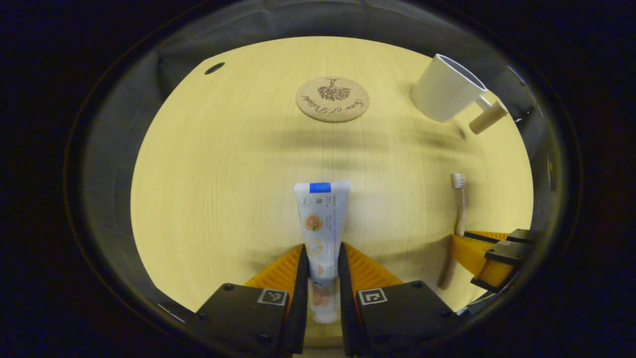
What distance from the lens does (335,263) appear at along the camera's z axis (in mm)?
102

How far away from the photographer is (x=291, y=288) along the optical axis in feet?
0.235

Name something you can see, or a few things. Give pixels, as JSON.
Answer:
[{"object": "cup", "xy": [447, 87]}, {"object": "round cork coaster", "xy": [331, 98]}, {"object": "white toothpaste tube", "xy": [318, 223]}, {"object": "toothbrush", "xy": [462, 222]}, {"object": "wooden desktop", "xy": [223, 164]}]

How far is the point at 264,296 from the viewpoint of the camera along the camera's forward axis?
0.056 m

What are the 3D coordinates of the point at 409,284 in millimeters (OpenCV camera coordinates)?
(50, 63, 58)

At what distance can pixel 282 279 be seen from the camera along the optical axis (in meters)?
0.080

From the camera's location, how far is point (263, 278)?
79 mm

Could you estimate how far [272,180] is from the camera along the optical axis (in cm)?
14.9

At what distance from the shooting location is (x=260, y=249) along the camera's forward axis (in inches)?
5.36

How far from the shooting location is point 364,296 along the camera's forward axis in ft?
0.184
